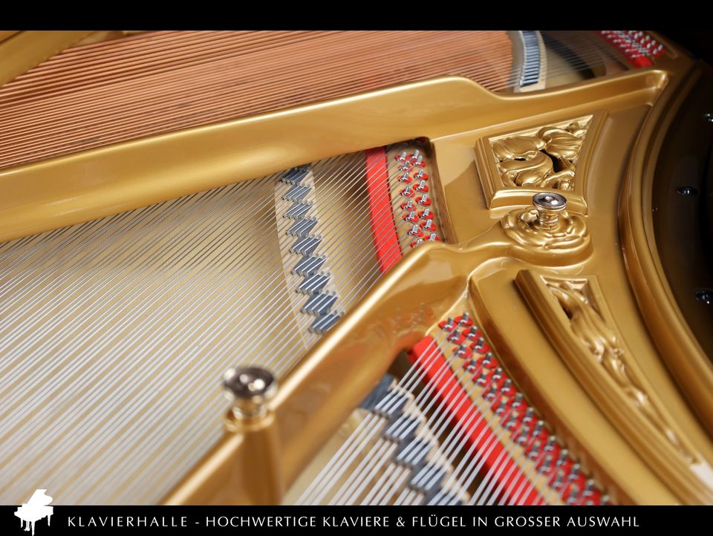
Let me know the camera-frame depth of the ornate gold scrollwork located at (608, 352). Along the camera's viewing axis, the ornate gold scrollwork located at (608, 352) is 30.9 inches out.
